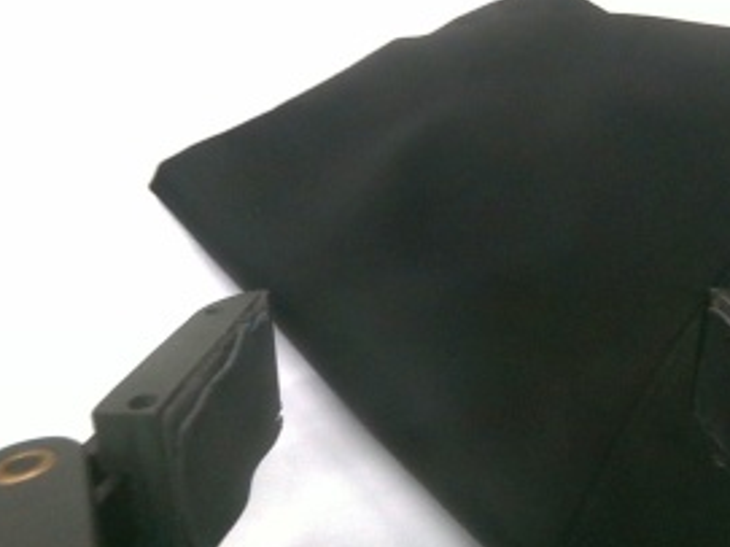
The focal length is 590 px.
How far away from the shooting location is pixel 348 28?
0.582 ft

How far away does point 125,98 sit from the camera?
16.1 cm

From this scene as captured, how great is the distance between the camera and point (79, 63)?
0.165 meters

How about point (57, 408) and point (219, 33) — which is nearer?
point (57, 408)

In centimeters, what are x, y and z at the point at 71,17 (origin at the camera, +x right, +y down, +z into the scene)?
(-8.0, -7.1, 17.2)

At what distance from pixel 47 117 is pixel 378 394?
0.362 feet

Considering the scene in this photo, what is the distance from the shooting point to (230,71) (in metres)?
0.168

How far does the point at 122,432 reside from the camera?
0.066 meters

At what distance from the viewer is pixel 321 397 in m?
0.132

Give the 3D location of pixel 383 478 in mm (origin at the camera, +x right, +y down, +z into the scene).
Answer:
(4, 44, 125)

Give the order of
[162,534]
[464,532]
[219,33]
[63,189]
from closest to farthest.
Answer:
1. [162,534]
2. [464,532]
3. [63,189]
4. [219,33]

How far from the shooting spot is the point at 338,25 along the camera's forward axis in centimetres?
17.7

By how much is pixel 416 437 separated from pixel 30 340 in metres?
0.086

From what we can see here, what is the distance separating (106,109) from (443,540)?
13.5cm

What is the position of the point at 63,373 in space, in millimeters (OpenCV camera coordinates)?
(-64, 21, 131)

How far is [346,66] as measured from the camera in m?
0.172

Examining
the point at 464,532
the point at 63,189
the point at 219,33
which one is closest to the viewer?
the point at 464,532

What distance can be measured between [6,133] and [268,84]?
0.065m

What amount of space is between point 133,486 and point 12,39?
14.9 cm

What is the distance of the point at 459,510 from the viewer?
0.385 feet

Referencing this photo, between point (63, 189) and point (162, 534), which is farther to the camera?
point (63, 189)

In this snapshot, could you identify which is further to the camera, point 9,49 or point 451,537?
point 9,49

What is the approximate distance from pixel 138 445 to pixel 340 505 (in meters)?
0.067
